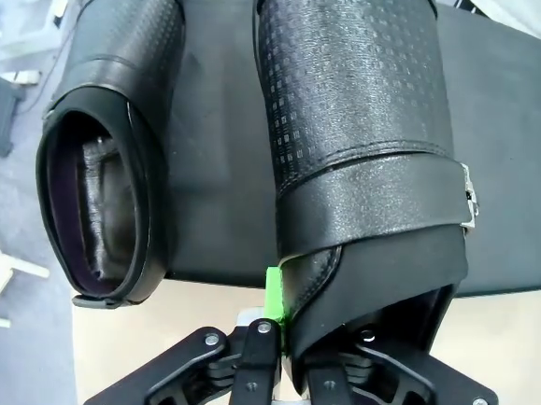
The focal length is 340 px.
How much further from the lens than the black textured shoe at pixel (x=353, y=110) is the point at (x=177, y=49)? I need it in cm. 11.6 cm
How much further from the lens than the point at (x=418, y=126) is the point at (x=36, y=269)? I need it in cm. 100.2 cm
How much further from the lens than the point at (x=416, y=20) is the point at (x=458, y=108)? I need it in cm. 14.2 cm
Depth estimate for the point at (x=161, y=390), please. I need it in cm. 8.1 cm
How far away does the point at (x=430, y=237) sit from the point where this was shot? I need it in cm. 8.2 cm
